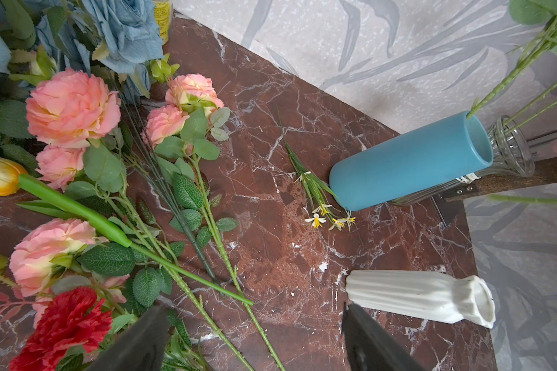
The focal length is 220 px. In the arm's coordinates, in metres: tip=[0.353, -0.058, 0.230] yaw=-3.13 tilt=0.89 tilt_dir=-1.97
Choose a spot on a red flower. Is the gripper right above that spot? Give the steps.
Red flower: at (69, 327)
Going straight down, the gripper lands at: (181, 288)
Error right in the image ≈ -0.089 m
Error up in the image ≈ -0.018 m
Image right, in the arm's axes = (cos(yaw), sin(yaw)) = (cos(-3.13), sin(-3.13)) = (-1.000, -0.012)
Image up, in the arm's axes = (-sin(yaw), cos(yaw)) = (0.012, -1.000)
Move = error right × image right + error up × image up = -0.089 × (-1.000, -0.012) + (-0.018) × (0.012, -1.000) = (0.089, 0.019) m
Goal = tip + move = (0.353, -0.058) + (0.089, 0.019) = (0.442, -0.039) m
Length of the move = √(0.089² + 0.019²) = 0.091 m
Lined up (within 0.02 m)? 0.091 ≥ 0.02, so no
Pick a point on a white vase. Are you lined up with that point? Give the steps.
White vase: at (423, 294)
Going straight down, the gripper lands at: (181, 288)
Error right in the image ≈ 0.289 m
Error up in the image ≈ -0.010 m
Image right, in the arm's axes = (cos(yaw), sin(yaw)) = (cos(-3.13), sin(-3.13)) = (-1.000, -0.012)
Image up, in the arm's axes = (-sin(yaw), cos(yaw)) = (0.012, -1.000)
Move = error right × image right + error up × image up = 0.289 × (-1.000, -0.012) + (-0.010) × (0.012, -1.000) = (-0.289, 0.007) m
Goal = tip + move = (0.353, -0.058) + (-0.289, 0.007) = (0.064, -0.051) m
Length of the move = √((-0.289)² + 0.007²) = 0.289 m
Lined up (within 0.02 m)? 0.289 ≥ 0.02, so no
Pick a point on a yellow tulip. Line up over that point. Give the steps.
Yellow tulip: at (2, 177)
Going straight down, the gripper lands at: (181, 288)
Error right in the image ≈ -0.177 m
Error up in the image ≈ 0.097 m
Image right, in the arm's axes = (cos(yaw), sin(yaw)) = (cos(-3.13), sin(-3.13)) = (-1.000, -0.012)
Image up, in the arm's axes = (-sin(yaw), cos(yaw)) = (0.012, -1.000)
Move = error right × image right + error up × image up = -0.177 × (-1.000, -0.012) + 0.097 × (0.012, -1.000) = (0.178, -0.095) m
Goal = tip + move = (0.353, -0.058) + (0.178, -0.095) = (0.531, -0.153) m
Length of the move = √(0.178² + (-0.095)²) = 0.202 m
Already lined up (within 0.02 m)? 0.202 ≥ 0.02, so no
